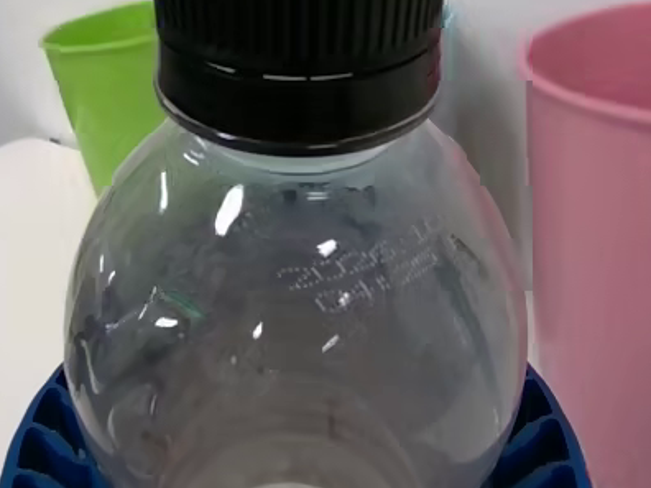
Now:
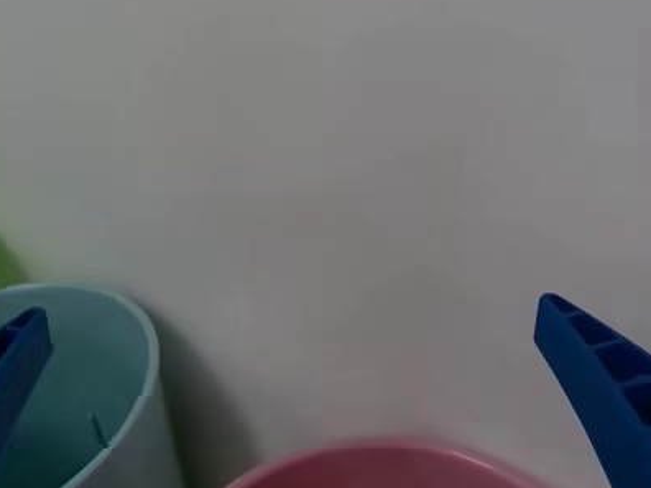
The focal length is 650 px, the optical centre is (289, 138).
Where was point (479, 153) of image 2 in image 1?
out of view
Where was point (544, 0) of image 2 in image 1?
out of view
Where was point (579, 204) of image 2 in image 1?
out of view
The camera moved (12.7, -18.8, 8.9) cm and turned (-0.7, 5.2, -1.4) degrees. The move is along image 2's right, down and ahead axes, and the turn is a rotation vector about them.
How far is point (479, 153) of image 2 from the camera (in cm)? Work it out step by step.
Same point in image 1: out of view, so can't triangulate
Depth by eye ≈ 20.2 cm
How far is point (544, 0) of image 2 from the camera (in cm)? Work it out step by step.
Same point in image 1: out of view, so can't triangulate
Depth by eye ≈ 17.2 cm
